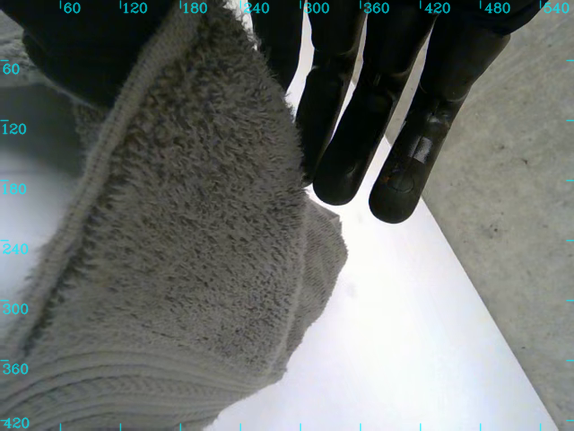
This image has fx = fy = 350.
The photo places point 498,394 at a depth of 49.0 cm.
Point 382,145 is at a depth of 65.9 cm.
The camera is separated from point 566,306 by 53.1 cm.
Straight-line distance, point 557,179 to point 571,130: 7.1 cm.
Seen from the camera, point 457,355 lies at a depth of 47.3 cm.
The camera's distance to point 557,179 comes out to 52.5 cm.
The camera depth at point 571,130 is 51.0 cm.
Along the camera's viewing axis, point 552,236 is 53.5 cm out.
